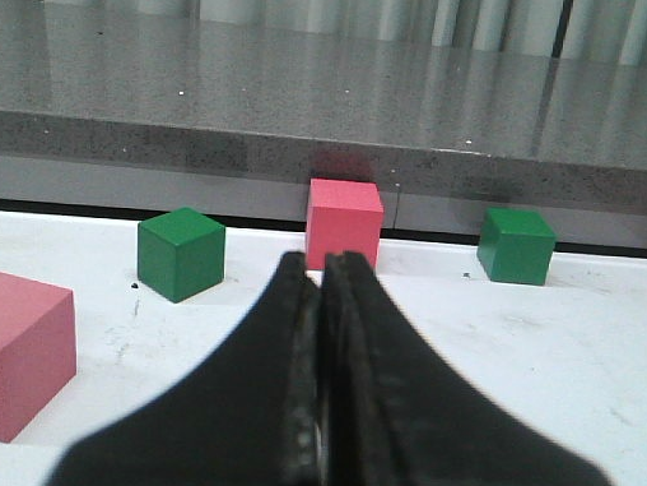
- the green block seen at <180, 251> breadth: 63 millimeters.
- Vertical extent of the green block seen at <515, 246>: 49 millimeters.
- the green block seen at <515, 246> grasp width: 62 millimeters.
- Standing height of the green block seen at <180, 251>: 48 millimeters.
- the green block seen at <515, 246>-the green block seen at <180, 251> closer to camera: The green block seen at <180, 251>.
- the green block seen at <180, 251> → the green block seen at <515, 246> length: 278 millimeters.
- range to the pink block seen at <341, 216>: 510 millimeters.
